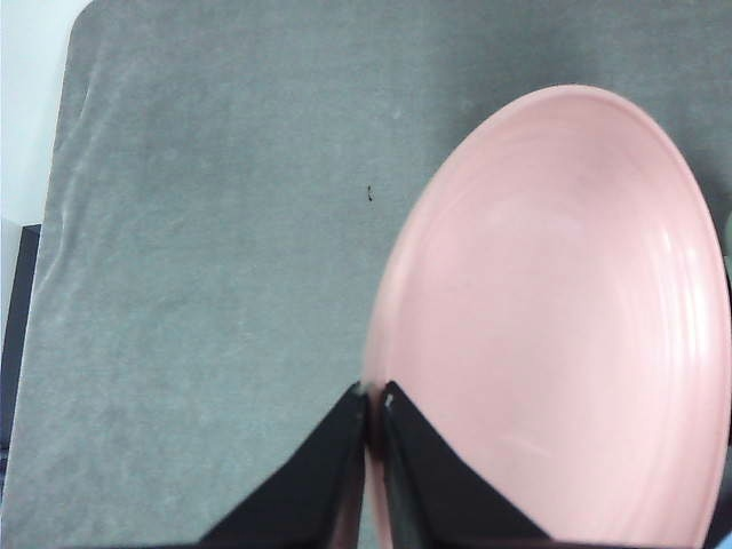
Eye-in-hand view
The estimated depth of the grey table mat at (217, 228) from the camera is 0.509 m.
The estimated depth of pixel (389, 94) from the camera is 0.507 m.
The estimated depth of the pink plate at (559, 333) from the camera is 0.193 m.
